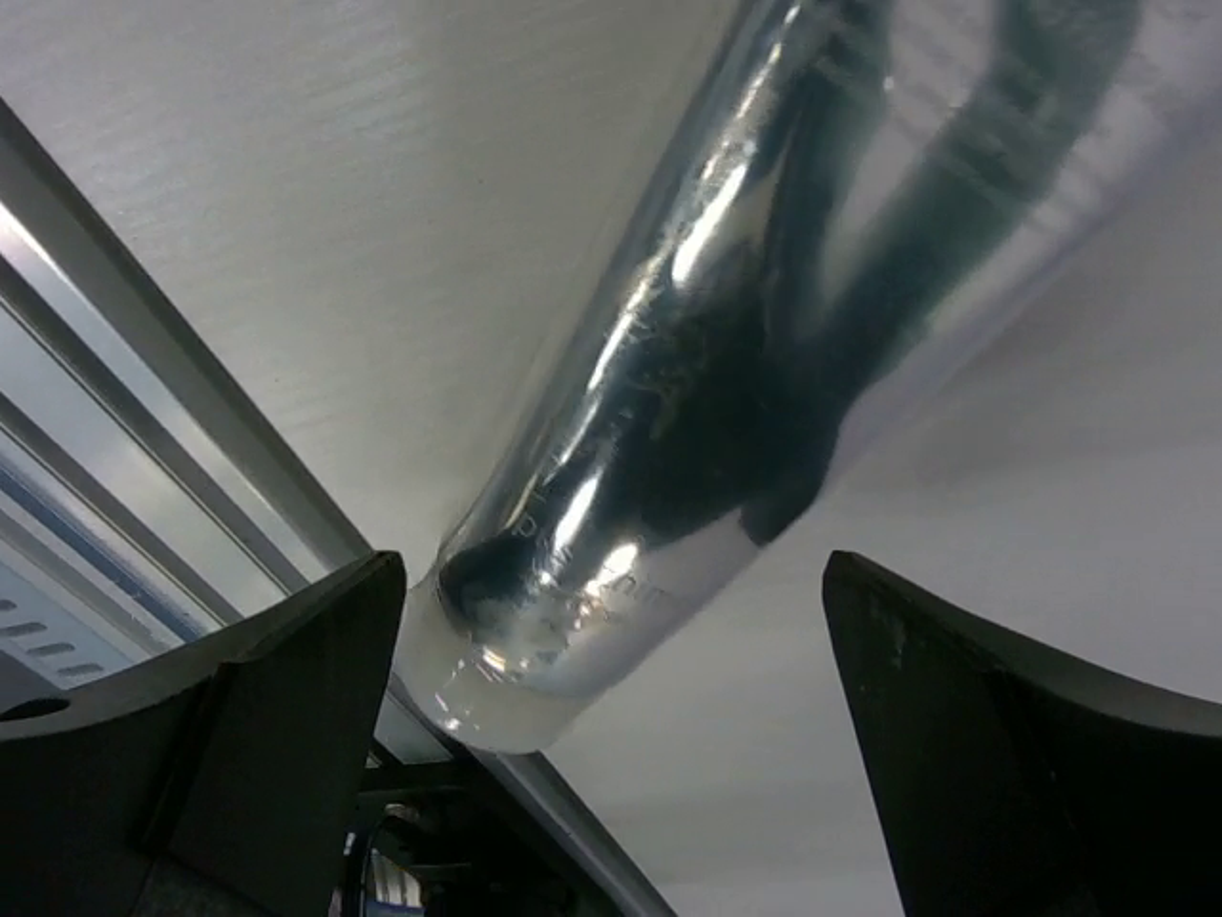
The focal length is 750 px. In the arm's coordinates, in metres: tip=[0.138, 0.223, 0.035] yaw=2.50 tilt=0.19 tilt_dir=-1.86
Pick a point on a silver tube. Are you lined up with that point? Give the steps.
Silver tube: pixel (884, 167)
Where the gripper would land: (609, 564)
Error right in the picture ≈ 0.038 m
Error up in the picture ≈ 0.078 m
Picture right, in the arm's axes = (cos(yaw), sin(yaw)) = (cos(2.50), sin(2.50)) = (-0.801, 0.598)
Picture up, in the arm's axes = (-sin(yaw), cos(yaw)) = (-0.598, -0.801)
Move = error right × picture right + error up × picture up = 0.038 × (-0.801, 0.598) + 0.078 × (-0.598, -0.801) = (-0.077, -0.040) m
Target = tip + move = (0.138, 0.223) + (-0.077, -0.040) = (0.061, 0.183) m
Length of the move = √((-0.077)² + (-0.040)²) = 0.087 m
Lined up (within 0.02 m)? 0.087 ≥ 0.02, so no
